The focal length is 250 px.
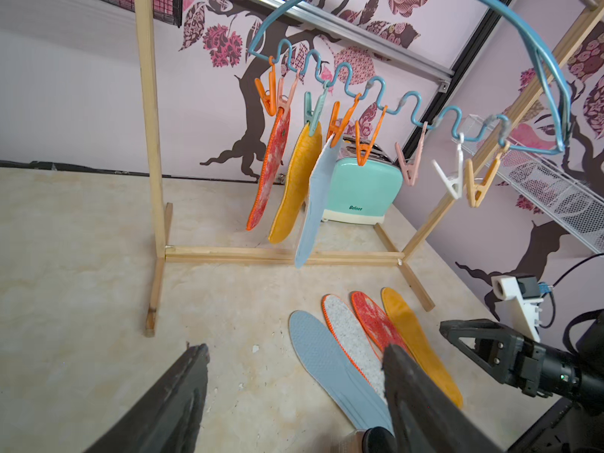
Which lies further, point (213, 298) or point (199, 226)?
point (199, 226)

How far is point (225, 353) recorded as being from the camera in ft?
1.304

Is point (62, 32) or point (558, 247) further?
point (558, 247)

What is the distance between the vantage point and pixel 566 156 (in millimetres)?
639

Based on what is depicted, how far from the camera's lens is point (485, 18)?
0.737 metres

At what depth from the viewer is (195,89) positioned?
1.867 ft

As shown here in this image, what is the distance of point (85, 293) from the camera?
14.97 inches

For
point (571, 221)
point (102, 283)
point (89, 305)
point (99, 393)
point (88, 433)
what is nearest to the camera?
point (88, 433)

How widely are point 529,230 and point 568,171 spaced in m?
0.158

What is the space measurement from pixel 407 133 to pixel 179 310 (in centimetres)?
93.7

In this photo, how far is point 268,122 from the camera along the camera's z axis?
700 mm

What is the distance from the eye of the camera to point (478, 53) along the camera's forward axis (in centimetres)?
78.7

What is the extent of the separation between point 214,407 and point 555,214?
85.7cm

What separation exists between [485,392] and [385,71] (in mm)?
783

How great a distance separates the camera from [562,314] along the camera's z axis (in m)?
0.678

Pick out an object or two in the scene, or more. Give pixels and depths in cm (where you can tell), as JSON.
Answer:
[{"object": "empty clothespins", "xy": [410, 168]}, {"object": "hanger", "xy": [566, 110]}, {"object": "mustard insole", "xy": [298, 184]}, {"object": "grey-blue insole", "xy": [316, 207], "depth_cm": 43.1}, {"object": "red mottled insole", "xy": [272, 168]}]

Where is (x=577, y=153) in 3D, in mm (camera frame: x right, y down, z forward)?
(651, -164, 623)

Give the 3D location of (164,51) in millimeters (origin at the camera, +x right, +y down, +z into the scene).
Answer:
(-285, -340, 498)
